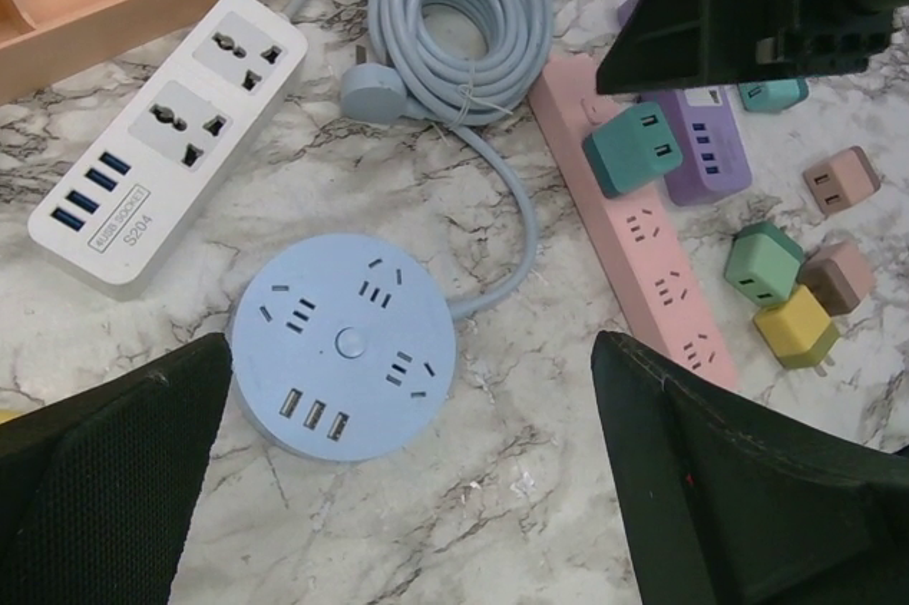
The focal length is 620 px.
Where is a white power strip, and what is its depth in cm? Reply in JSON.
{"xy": [112, 217], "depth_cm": 26.4}
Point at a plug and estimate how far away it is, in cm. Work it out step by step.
Position in the image: (370, 88)
Edge pixels: (342, 76), (404, 106)
Apparent size = √((404 - 342)² + (106 - 76)²) = 69 px
Real size ≈ 3.6 cm
Depth = focal length · real size / apparent size = 620 · 3.6 / 69 = 32.3 cm
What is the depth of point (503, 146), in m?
0.39
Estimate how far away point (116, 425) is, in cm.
9.5
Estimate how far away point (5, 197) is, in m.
0.28
